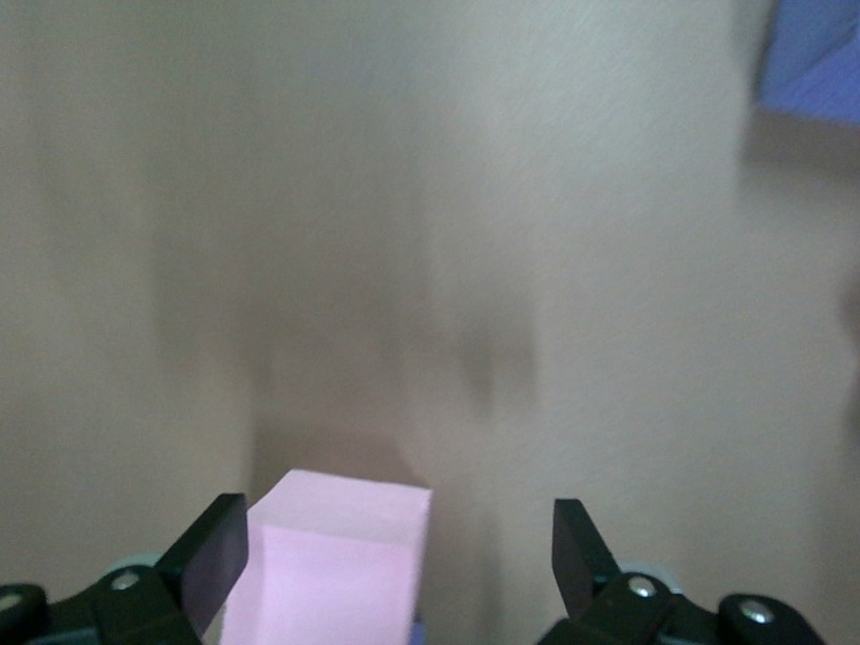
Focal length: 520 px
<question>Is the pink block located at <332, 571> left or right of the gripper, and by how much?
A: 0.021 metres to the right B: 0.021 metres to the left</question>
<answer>B</answer>
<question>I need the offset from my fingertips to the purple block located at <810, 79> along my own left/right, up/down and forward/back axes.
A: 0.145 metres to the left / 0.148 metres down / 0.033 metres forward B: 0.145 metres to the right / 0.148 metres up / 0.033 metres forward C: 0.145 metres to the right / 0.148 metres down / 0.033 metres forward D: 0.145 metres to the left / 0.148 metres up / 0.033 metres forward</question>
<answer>B</answer>
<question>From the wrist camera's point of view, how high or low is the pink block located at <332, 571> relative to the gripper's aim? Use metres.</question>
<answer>0.014 metres down</answer>
